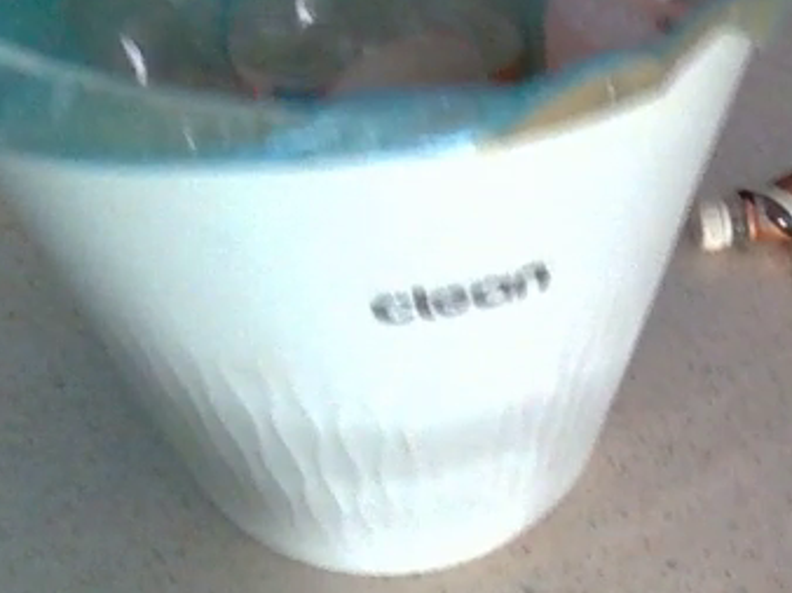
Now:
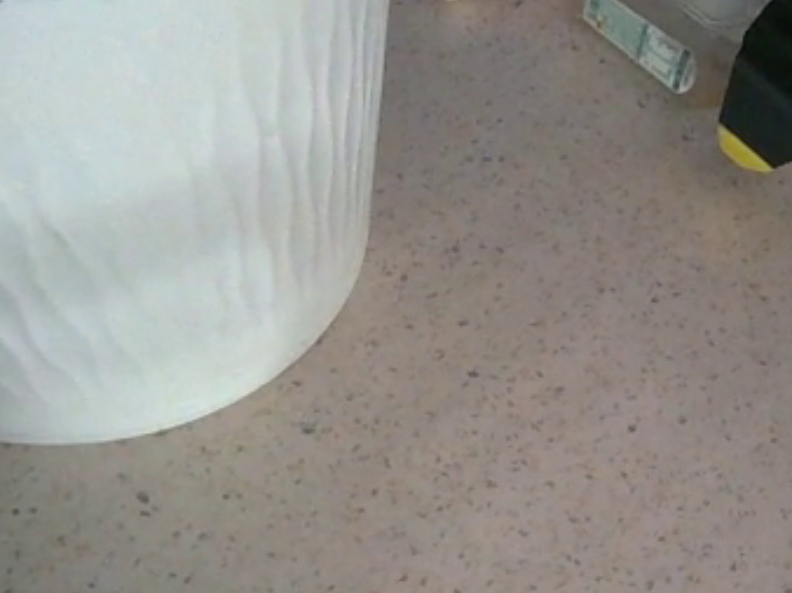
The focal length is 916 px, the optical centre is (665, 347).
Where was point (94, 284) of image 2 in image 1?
[414, 474]
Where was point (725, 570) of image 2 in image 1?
out of view
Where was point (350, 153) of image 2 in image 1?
[612, 384]
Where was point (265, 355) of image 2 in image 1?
[509, 525]
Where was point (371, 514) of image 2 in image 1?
out of view
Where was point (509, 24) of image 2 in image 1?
[741, 249]
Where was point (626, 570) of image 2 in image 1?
out of view
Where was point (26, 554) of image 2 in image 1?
out of view
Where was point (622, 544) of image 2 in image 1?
out of view
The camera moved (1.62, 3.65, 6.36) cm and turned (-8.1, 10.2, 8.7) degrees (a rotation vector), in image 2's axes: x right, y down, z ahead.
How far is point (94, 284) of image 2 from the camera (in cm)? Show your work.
Same point in image 1: (414, 474)
Lens distortion: small
Corrected for the turn = (414, 474) rotated by (8.1, -10.2, -8.7) degrees = (247, 399)
Disparity in x = 247 - 94 = 153 px
Pixels from centre = 247 - 665 = -418 px
Depth = (focal length * move right - pixels from centre * move ahead) / disparity = (916 * 1.62 - (-418) * 6.36) / 153 = (1483.92 - (-2658.48)) / 153 = 4142.4 / 153 = 27.1 cm
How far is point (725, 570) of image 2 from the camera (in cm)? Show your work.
Same point in image 1: out of view, so can't triangulate
Depth: about 38.7 cm
